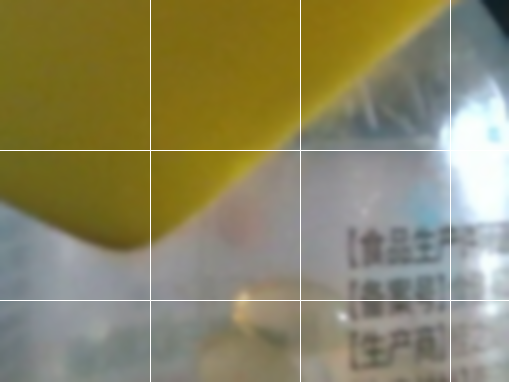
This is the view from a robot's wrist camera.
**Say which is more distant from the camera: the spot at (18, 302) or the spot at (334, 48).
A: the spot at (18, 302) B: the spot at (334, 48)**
A

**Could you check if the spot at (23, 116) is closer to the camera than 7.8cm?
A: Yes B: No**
A

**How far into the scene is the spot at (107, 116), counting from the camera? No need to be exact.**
4cm

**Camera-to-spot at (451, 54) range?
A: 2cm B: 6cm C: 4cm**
B

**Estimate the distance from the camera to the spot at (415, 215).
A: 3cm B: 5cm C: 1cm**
B

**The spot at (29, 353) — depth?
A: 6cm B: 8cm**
A

